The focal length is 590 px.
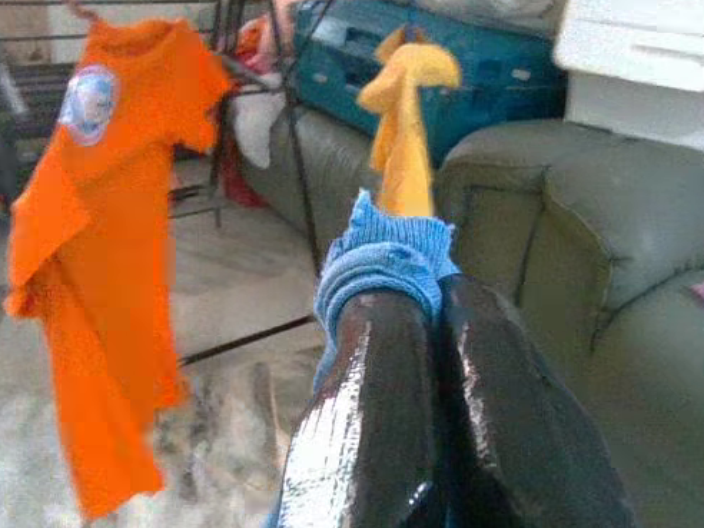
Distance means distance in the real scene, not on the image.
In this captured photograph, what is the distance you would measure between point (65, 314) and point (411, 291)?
1.982 feet

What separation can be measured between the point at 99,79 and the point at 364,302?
22.88 inches

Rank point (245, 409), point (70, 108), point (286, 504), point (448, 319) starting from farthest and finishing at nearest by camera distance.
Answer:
point (245, 409) > point (70, 108) > point (448, 319) > point (286, 504)

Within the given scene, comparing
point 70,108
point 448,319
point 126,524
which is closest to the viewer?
point 448,319

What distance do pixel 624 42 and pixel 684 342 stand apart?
49.6cm

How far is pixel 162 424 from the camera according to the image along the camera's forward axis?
42.99 inches

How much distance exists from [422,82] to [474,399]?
0.72 meters

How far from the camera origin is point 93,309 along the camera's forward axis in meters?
0.65

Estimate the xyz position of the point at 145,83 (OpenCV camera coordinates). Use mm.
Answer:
(-225, -197, 643)

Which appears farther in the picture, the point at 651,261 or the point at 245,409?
the point at 245,409

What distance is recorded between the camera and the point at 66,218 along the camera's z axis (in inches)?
21.61

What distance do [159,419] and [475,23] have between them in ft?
3.18

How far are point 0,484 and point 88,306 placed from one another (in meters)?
0.53

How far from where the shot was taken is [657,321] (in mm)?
775

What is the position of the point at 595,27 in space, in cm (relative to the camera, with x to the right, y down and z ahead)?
(40.3, -39.1, 92.6)

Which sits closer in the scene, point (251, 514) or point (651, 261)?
point (651, 261)

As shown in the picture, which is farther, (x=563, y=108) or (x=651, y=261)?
(x=563, y=108)

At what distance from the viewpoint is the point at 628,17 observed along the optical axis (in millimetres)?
906

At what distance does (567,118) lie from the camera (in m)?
1.04

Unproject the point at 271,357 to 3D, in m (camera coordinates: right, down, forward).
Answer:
(-0.171, 0.198, 1.252)

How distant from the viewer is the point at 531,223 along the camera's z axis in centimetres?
92.7

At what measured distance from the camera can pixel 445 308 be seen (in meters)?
0.09

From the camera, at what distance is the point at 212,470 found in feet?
3.33
